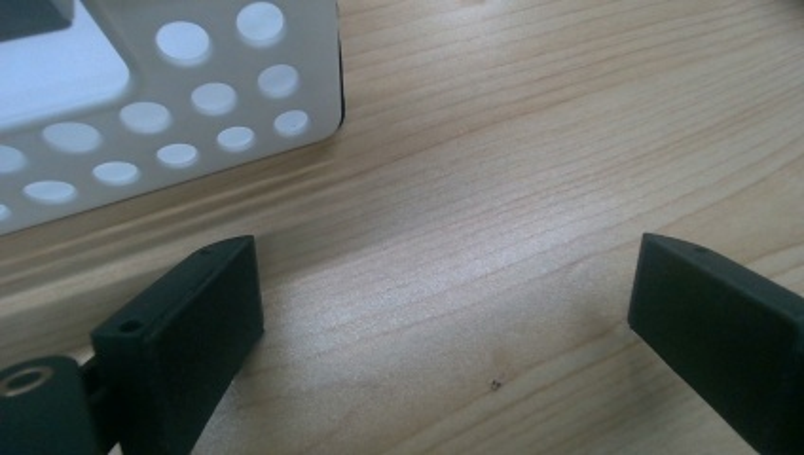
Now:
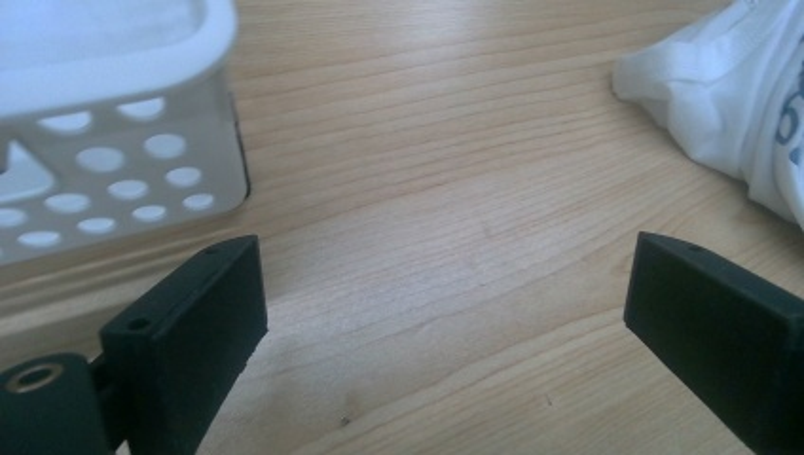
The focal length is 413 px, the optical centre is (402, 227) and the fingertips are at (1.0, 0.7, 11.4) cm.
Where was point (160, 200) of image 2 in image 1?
[249, 118]
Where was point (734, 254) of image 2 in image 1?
out of view
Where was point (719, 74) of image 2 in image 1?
out of view
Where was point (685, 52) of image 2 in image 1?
out of view
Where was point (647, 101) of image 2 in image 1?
out of view
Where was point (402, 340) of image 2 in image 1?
[552, 283]
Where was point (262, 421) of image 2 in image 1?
[393, 387]
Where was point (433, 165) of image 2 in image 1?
[554, 79]
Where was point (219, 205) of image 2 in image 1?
[312, 131]
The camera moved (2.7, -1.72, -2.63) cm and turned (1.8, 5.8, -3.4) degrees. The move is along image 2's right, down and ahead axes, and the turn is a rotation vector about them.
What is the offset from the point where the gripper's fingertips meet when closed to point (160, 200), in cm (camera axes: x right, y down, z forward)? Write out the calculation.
In image 1: (249, 118)
Lens distortion: small
Corrected for the turn = (249, 118) rotated by (-1.8, -5.8, 3.4) degrees = (208, 117)
Parallax in y = 117 - 200 = -83 px
Pixels from centre = 117 - 227 = -110 px
Depth = (focal length × move down - pixels from centre × move ahead) / parallax = (413 × (-1.72) - (-110) × (-2.63)) / (-83) = (-710.36 - 289.3) / (-83) = -999.66 / (-83) = 12.0 cm
Right of the camera = (x - centre x) × depth / focal length = (160 - 402) × 12.0 / 413 = -7.0 cm
Down from the camera = (y - centre y) × depth / focal length = (200 - 227) × 12.0 / 413 = -0.8 cm
Offset = (right, down, depth) - fingertips = (-7.0, -0.8, 12.0) - (1.0, 0.7, 11.4) = (-8.0, -1.5, 0.6) cm
Between the fingers? no
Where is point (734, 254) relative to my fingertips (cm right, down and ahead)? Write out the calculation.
In image 1: out of view, so can't triangulate
Depth by eye ≈ 17.5 cm
Right of the camera = (x - centre x) × depth / focal length = (734 - 402) × 17.5 / 413 = 14.1 cm
Down from the camera = (y - centre y) × depth / focal length = (254 - 227) × 17.5 / 413 = 1.1 cm
Offset = (right, down, depth) - fingertips = (14.1, 1.1, 17.5) - (1.0, 0.7, 11.4) = (13.1, 0.4, 6.1) cm
Between the fingers? no
